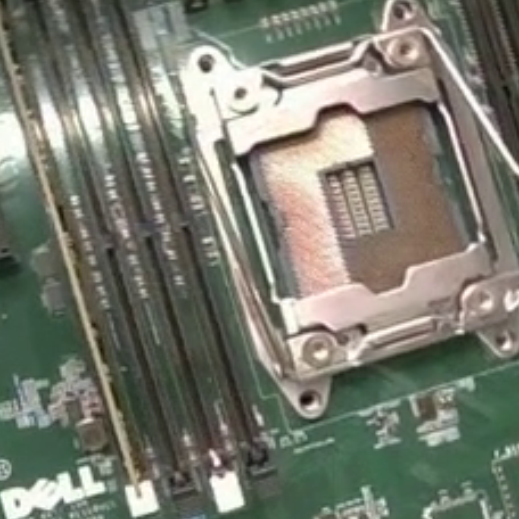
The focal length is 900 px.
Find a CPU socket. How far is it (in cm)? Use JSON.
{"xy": [342, 153], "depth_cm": 24.0}
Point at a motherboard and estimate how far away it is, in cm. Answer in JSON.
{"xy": [160, 215], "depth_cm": 23.8}
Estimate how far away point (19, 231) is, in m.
0.236
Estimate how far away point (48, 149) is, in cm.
23.6
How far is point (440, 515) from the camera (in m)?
0.242
